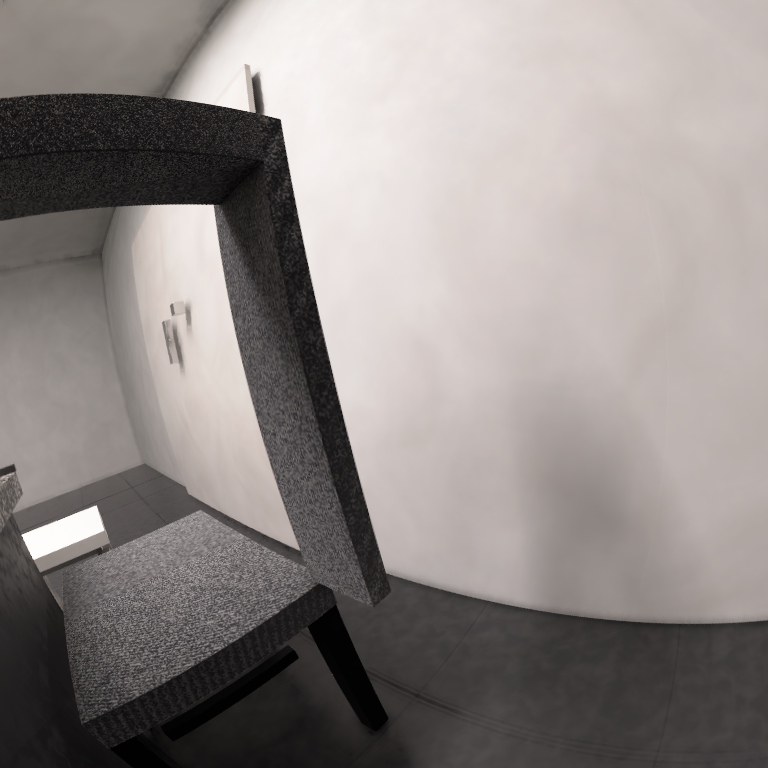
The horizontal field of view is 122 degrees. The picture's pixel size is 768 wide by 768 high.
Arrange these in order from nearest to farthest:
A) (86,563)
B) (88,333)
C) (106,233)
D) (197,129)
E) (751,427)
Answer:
(197,129) → (751,427) → (86,563) → (106,233) → (88,333)

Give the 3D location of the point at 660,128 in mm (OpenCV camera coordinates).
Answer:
(529, -488, 417)

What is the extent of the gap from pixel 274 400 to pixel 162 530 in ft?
2.23

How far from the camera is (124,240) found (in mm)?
2651

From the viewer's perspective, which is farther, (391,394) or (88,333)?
(88,333)

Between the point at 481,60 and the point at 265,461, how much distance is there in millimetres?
1569

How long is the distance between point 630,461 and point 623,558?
0.877 ft

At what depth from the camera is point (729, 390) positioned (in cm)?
46.6

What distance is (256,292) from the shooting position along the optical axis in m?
0.41

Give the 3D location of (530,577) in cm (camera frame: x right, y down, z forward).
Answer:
(41.0, 54.1, 85.0)

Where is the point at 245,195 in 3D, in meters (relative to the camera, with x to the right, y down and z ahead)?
(-0.174, -0.236, 0.386)

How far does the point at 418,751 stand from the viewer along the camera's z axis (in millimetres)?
492

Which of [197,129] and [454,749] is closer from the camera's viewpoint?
[197,129]

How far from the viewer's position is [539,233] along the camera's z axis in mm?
649

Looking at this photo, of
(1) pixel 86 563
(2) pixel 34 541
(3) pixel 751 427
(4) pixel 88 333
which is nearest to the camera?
(3) pixel 751 427

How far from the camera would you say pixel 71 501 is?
277.8cm

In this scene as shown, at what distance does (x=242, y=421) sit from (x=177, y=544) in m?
0.83

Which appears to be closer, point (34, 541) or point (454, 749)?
point (454, 749)

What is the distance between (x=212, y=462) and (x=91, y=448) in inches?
126.90

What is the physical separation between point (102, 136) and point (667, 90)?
89.9 cm

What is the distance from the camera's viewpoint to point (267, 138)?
356mm

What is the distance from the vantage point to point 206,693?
12.85 inches

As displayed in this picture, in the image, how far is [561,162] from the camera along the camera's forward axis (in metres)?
0.57
